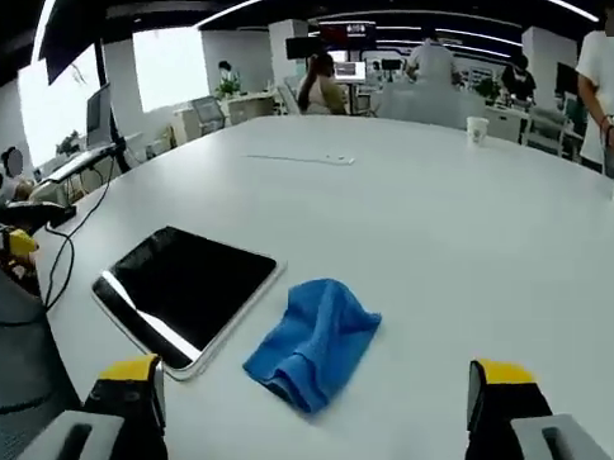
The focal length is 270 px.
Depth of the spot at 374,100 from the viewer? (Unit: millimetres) 2697 millimetres
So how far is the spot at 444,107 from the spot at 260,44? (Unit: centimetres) 593.5 centimetres
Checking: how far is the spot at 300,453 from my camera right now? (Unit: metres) 0.127 metres
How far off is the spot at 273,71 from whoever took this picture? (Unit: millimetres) 5582 millimetres
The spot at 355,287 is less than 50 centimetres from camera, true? yes
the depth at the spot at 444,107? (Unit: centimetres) 94.6 centimetres
